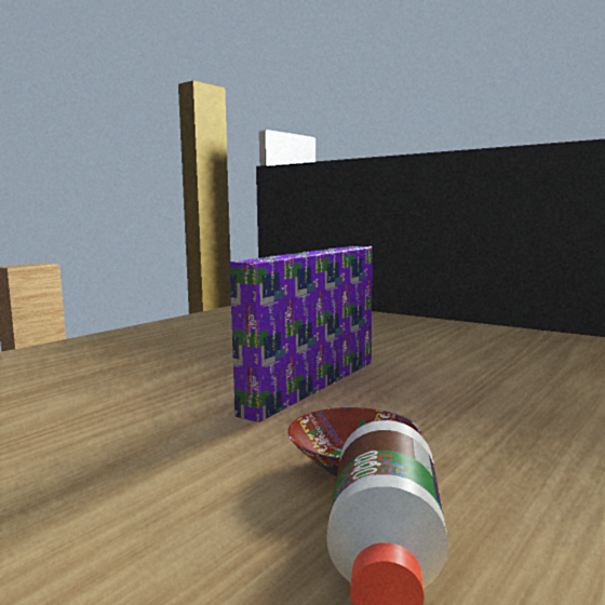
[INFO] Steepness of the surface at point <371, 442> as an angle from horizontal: 18°
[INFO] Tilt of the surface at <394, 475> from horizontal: 8°
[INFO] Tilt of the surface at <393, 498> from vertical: 56°
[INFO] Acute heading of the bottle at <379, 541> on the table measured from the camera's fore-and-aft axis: 8°
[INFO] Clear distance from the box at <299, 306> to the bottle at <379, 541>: 0.153 meters
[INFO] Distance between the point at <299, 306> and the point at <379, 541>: 0.311 meters
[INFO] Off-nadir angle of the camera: 81°
